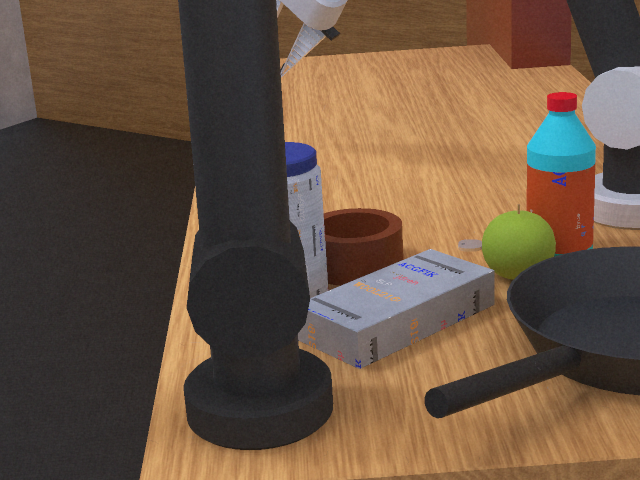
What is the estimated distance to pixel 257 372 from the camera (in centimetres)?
89.6

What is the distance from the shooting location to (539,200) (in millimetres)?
1178

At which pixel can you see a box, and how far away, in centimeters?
(396, 307), 103.6 centimeters

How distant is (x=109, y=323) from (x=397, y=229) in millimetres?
1894

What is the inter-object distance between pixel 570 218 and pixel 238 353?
0.452 m

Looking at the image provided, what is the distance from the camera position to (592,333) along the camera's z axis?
1038mm

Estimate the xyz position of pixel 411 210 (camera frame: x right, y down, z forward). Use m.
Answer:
(0.110, -0.036, 1.380)

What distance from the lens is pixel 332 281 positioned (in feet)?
3.889

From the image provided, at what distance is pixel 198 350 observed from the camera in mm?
1064

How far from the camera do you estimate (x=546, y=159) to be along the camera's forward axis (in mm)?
1157

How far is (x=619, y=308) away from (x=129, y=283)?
7.455 feet

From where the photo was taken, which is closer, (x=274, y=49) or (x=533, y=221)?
(x=274, y=49)

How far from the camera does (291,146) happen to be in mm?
1126

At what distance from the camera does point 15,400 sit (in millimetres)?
2606

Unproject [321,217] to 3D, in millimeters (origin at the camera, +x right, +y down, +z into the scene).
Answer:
(1, -22, 1122)

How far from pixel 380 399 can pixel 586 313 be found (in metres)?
0.242

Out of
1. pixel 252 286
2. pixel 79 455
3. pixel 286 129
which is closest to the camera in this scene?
pixel 252 286

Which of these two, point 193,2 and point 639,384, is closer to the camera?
point 193,2
